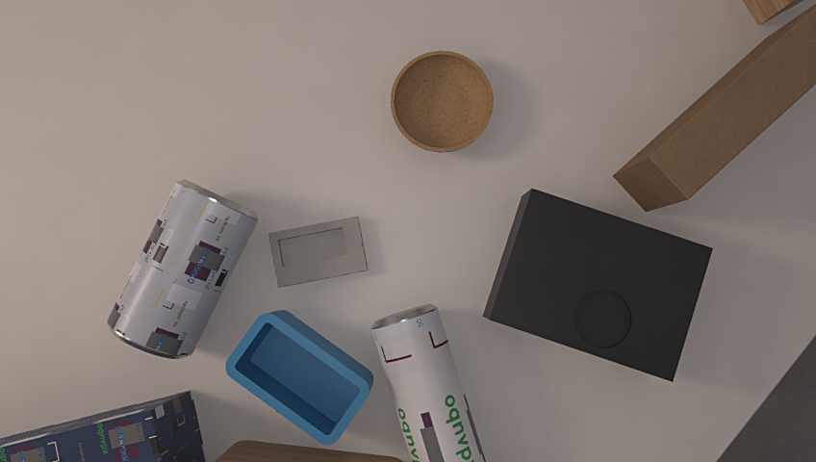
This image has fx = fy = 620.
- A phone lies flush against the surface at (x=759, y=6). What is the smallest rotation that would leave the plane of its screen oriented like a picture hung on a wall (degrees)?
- 0°
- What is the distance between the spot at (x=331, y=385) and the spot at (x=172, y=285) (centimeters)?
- 14.4 cm
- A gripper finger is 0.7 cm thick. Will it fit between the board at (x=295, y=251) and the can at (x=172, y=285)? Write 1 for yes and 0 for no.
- 1
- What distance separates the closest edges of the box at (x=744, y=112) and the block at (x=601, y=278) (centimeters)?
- 2.0 cm
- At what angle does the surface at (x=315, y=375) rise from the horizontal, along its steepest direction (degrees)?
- 0°
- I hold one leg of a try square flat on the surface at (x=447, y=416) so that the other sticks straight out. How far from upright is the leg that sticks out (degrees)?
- 22°
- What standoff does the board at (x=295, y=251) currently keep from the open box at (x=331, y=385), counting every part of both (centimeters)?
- 1.8 cm
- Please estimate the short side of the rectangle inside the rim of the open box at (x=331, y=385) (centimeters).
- 4.1 cm
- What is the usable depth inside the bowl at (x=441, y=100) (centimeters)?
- 1.9 cm
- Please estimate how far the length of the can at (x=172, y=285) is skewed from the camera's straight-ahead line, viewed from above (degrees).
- 30°
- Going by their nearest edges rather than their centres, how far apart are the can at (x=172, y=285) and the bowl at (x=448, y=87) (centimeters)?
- 12.9 cm
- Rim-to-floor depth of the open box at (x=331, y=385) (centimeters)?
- 4.4 cm
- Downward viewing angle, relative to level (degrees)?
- 86°
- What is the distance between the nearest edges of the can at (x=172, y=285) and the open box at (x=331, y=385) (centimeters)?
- 3.0 cm
